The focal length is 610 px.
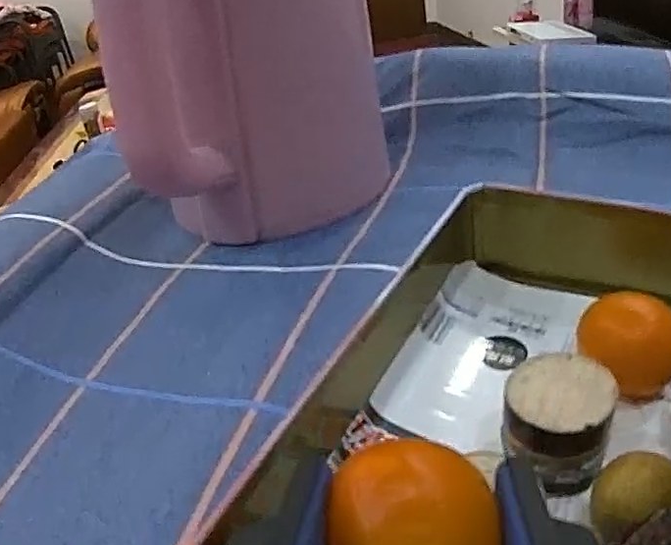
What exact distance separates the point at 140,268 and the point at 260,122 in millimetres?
102

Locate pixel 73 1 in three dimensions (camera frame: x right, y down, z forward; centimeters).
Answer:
(-185.1, -187.7, 357.1)

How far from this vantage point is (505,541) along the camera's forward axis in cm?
9.6

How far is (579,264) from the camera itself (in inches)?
9.22

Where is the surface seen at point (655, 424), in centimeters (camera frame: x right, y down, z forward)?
(10.7, 5.0, 17.6)

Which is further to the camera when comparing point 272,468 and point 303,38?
point 303,38

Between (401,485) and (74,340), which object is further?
(74,340)

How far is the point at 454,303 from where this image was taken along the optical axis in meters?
0.239

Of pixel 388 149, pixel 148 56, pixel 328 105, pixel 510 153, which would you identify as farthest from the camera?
pixel 388 149

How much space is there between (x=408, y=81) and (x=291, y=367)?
0.259 metres

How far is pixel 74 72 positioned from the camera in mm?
3010

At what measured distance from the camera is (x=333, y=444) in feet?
0.577

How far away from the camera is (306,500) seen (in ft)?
0.327

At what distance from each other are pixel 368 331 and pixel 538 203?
0.097m

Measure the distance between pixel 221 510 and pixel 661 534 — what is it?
0.104 metres

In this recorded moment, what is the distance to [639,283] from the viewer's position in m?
0.223

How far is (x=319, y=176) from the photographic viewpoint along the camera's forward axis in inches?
12.74

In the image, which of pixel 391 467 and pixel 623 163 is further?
pixel 623 163

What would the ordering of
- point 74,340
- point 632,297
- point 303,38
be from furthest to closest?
1. point 303,38
2. point 74,340
3. point 632,297

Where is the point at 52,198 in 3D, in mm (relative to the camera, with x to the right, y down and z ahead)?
(-185, -50, 359)

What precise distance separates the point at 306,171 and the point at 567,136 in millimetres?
167

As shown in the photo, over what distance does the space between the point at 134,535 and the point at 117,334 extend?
0.382ft

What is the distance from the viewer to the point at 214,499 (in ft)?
0.595
